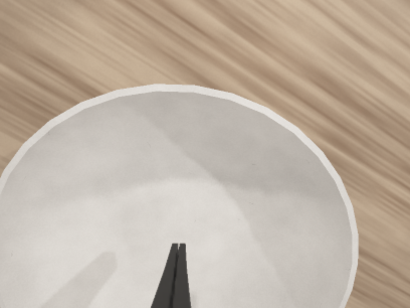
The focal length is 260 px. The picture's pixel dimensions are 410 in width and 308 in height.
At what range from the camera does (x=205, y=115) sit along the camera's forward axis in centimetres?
13.4

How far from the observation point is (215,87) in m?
0.157

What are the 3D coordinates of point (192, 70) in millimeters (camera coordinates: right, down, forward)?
(-7, -51, 154)

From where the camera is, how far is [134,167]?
164mm

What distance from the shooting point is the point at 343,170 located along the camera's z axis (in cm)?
17.4

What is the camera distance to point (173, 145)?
6.16 inches

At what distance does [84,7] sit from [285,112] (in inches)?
5.23

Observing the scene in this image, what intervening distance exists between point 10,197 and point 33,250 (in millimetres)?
42

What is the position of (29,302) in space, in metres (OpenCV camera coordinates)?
(-0.102, 0.086, 0.149)

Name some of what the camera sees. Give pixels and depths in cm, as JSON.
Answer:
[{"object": "bowl", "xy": [159, 189], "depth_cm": 17.0}]

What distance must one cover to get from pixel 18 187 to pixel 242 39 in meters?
0.145

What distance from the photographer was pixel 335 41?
0.152 m

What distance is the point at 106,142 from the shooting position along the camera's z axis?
0.144m

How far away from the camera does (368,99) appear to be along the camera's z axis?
0.161m
